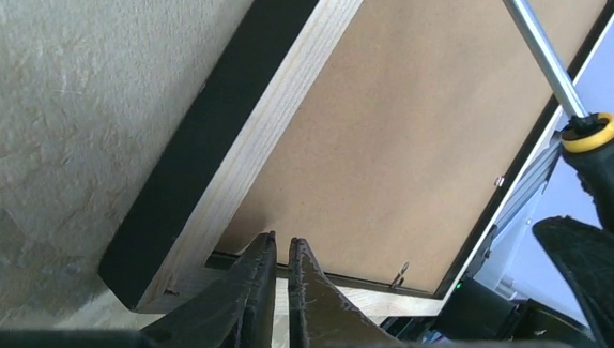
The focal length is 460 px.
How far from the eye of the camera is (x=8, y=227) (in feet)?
0.331

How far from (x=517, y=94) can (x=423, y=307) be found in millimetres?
167

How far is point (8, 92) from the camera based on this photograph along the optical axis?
8.8 cm

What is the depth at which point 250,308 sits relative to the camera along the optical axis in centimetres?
8.9

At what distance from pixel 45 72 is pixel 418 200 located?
0.677 feet

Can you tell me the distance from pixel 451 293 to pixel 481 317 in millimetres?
32

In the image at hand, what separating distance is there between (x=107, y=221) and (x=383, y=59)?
0.346ft

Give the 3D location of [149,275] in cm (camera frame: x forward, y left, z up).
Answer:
(11.5, 3.9, -2.5)

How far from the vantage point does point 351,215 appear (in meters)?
0.203

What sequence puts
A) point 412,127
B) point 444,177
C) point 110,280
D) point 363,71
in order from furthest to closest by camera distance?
point 444,177 → point 412,127 → point 363,71 → point 110,280

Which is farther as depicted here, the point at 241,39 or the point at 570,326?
the point at 570,326

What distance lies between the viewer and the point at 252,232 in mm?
153

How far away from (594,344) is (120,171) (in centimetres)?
40.1

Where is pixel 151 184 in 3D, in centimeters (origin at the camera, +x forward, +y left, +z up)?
(12.2, 4.1, -0.3)

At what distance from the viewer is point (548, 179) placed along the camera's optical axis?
0.648 m

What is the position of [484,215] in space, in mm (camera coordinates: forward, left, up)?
(386, -149, -35)

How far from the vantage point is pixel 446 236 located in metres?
0.338

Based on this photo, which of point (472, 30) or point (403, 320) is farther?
point (403, 320)

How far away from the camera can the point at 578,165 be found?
15.0 centimetres

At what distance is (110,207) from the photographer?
119 mm

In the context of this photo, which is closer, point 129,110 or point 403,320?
point 129,110

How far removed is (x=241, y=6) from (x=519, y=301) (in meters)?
0.397

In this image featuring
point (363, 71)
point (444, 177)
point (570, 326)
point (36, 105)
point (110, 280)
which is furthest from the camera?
point (570, 326)
